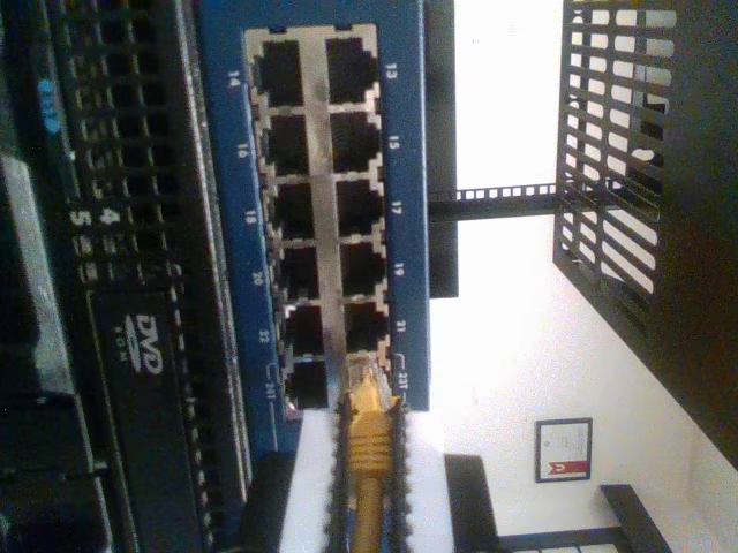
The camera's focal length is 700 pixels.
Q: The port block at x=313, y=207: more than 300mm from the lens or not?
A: No
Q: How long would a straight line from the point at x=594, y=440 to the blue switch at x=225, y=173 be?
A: 4355mm
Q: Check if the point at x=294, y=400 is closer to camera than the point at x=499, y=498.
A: Yes
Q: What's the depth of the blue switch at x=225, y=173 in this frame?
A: 150mm
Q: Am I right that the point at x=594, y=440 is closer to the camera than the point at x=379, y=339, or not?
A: No
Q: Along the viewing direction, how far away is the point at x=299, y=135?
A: 151mm
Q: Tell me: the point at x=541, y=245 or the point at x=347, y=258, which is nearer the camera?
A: The point at x=347, y=258
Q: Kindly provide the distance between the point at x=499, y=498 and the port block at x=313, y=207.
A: 4418mm
